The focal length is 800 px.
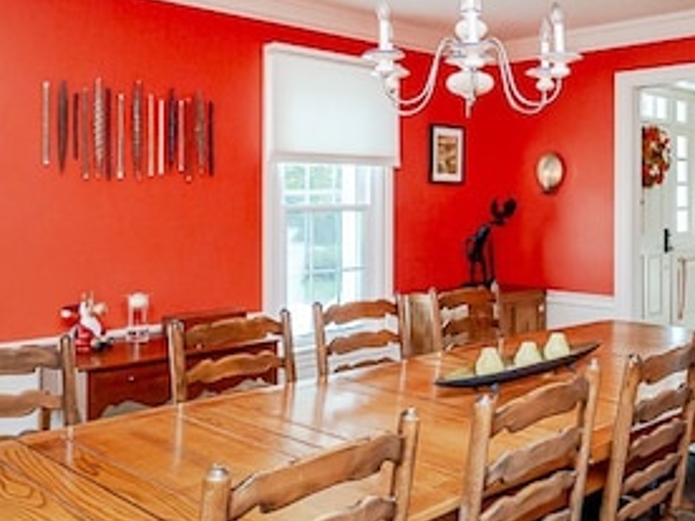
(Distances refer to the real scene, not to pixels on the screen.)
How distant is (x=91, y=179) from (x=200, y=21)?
100 centimetres

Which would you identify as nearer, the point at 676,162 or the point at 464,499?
the point at 464,499

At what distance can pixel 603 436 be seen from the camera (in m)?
1.97

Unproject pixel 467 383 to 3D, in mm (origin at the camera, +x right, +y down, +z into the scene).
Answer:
(379, 380, 2468)

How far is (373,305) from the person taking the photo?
10.2 feet

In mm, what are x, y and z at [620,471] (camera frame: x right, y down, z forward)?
(645, 495, 1836)

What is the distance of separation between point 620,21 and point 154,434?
153 inches

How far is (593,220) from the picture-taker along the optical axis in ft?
16.8

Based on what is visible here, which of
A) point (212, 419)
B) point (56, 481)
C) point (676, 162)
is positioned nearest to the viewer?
point (56, 481)

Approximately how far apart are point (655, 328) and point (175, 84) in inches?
102

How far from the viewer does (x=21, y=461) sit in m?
1.96

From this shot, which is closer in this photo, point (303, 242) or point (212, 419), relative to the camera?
point (212, 419)

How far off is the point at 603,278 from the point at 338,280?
1.74 meters

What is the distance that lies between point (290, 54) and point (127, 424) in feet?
8.88

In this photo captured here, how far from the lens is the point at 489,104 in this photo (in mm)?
5627

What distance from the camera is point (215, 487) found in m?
1.09

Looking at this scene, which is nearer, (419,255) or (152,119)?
(152,119)

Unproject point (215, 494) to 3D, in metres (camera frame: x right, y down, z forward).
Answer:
(-0.17, 0.31, 1.10)

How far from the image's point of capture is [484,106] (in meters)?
5.65

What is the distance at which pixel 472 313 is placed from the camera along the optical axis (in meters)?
3.50

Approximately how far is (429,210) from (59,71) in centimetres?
247

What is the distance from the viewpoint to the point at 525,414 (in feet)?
5.07

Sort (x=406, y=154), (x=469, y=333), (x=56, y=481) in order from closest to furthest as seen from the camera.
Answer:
(x=56, y=481) < (x=469, y=333) < (x=406, y=154)
